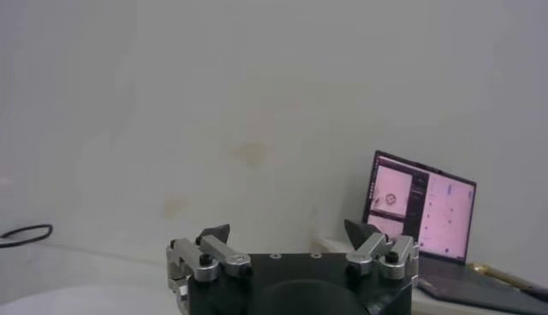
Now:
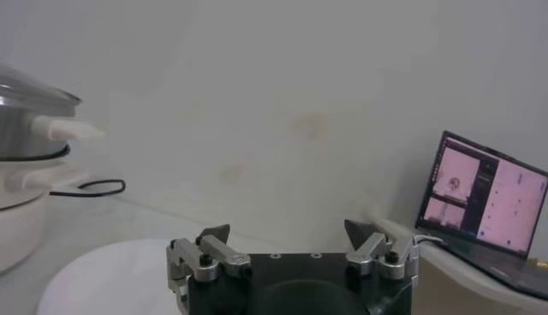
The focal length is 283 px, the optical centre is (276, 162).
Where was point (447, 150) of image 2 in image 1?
[380, 168]
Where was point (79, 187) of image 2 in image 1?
[2, 236]
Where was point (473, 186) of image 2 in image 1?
[409, 200]
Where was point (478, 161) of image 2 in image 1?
[410, 176]
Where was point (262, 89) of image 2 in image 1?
[198, 121]
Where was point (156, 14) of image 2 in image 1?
[85, 54]
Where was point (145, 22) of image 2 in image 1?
[74, 62]
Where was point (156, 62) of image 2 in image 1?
[87, 100]
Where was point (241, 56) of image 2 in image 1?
[176, 91]
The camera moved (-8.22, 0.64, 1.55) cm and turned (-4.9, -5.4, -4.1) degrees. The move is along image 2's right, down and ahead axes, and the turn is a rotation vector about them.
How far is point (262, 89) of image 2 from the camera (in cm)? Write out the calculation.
Match in image 1: (198, 121)
Lens distortion: small
With the camera's turn undone = (198, 121) rotated by (4.9, 5.4, 4.1) degrees = (229, 93)
Parallax in x = 229 - 262 = -33 px
Pixels from centre = 229 - 276 = -47 px
Depth = (focal length × move right - pixels from centre × move ahead) / parallax = (283 × (-8.22) - (-47) × 1.55) / (-33) = (-2326.26 - (-72.85)) / (-33) = -2253.41 / (-33) = 68.3 cm
